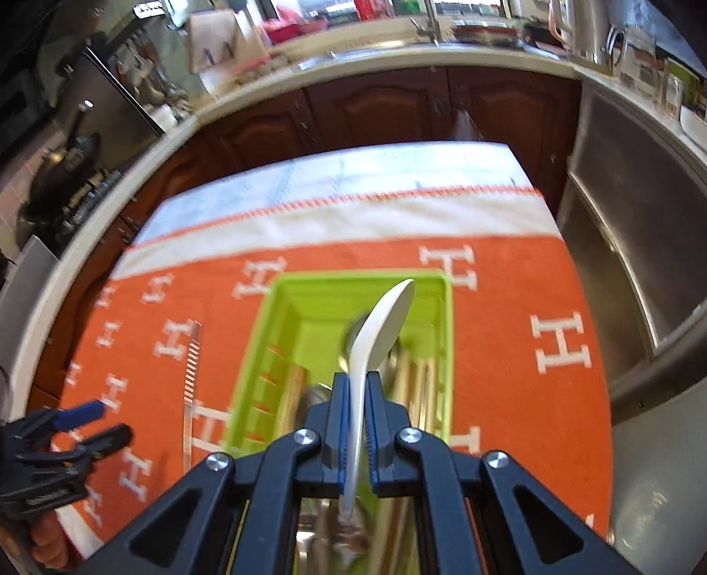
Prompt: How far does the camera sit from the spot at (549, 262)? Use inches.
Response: Estimated at 8.0 inches.

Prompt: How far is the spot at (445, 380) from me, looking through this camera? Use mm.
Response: Somewhere near 129 millimetres.

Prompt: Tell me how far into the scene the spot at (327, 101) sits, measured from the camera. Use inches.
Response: Close to 24.7 inches.

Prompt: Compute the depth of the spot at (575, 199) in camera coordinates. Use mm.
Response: It's 606 millimetres away.

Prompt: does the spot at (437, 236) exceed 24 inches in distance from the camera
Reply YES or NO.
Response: NO

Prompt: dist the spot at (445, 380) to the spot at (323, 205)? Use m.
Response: About 0.246 metres apart.

